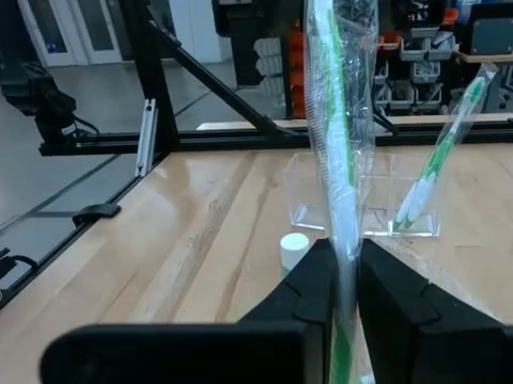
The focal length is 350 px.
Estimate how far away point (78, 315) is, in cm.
32.3
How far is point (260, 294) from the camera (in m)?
0.335
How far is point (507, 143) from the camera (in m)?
0.628
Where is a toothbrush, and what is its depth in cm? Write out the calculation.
Location: (418, 197)
Endpoints: (402, 225), (485, 79)
Apparent span = √((485 - 402)² + (225 - 79)²) = 168 px
Physical span ≈ 17.9 cm
Depth = focal length × physical span / apparent span = 350 × 17.9 / 168 = 37.3 cm
